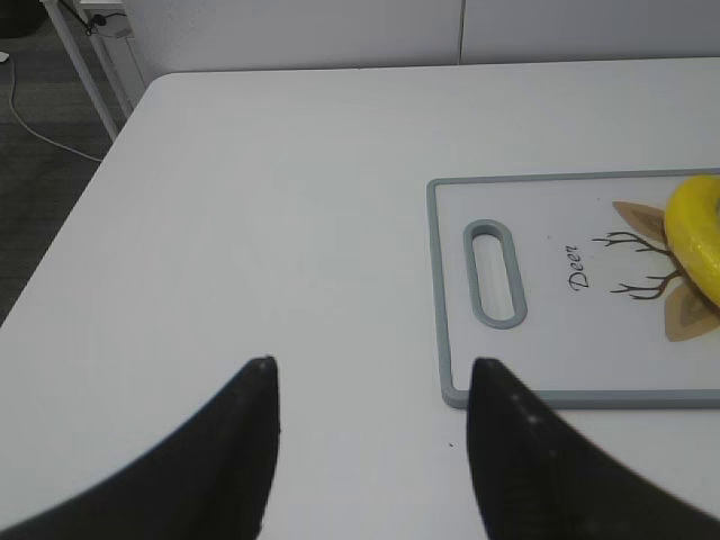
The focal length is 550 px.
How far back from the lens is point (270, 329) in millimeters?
about 429 millimeters
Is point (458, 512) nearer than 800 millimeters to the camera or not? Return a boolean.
true
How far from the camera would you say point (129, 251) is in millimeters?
about 498 millimeters
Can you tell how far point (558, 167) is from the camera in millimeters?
about 530 millimeters
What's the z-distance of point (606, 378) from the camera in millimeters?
about 377 millimeters
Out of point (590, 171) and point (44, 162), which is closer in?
point (590, 171)
